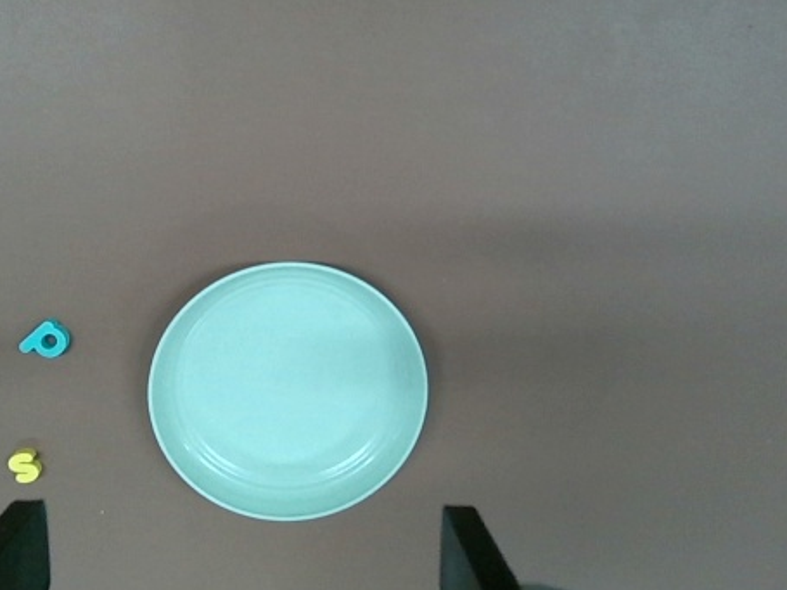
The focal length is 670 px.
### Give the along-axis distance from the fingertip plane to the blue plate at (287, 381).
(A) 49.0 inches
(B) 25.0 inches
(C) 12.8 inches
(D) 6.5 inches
(C)

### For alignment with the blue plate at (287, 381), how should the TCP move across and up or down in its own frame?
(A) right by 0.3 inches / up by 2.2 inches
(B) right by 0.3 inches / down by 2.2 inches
(B)

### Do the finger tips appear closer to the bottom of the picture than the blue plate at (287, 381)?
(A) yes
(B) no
(A)

